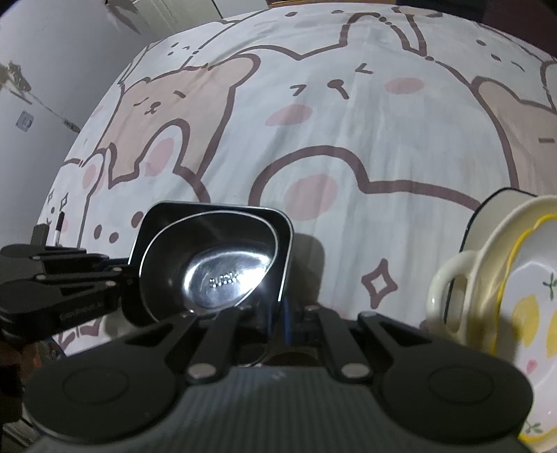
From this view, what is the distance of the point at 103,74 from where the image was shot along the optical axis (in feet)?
2.190

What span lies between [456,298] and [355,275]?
0.264 feet

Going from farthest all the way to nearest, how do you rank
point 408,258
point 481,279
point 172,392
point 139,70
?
1. point 139,70
2. point 408,258
3. point 481,279
4. point 172,392

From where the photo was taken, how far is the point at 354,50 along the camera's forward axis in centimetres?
27.6

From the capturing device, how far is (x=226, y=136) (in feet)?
0.907

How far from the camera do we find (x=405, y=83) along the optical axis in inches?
9.32

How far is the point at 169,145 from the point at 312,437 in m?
0.342

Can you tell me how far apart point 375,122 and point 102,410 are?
28.1 centimetres

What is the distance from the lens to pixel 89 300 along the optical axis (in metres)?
0.118

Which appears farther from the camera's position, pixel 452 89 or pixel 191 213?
pixel 452 89

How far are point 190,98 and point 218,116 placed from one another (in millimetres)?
85

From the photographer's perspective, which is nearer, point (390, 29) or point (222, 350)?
point (222, 350)

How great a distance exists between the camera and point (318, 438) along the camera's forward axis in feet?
0.119

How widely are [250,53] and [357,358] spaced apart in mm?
424

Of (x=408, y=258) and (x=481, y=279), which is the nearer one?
(x=481, y=279)

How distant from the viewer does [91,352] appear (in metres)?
0.053

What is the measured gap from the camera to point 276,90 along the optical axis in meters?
0.282

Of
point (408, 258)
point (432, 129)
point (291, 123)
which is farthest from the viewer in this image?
point (291, 123)

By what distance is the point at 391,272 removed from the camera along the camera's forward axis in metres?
0.184

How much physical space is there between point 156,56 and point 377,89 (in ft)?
1.705

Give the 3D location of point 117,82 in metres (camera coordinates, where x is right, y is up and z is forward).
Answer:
(-0.409, 0.392, 0.477)

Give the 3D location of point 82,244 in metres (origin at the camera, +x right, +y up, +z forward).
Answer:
(-0.291, -0.011, 0.303)

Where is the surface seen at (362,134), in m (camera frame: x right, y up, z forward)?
(0.082, 0.099, 0.229)
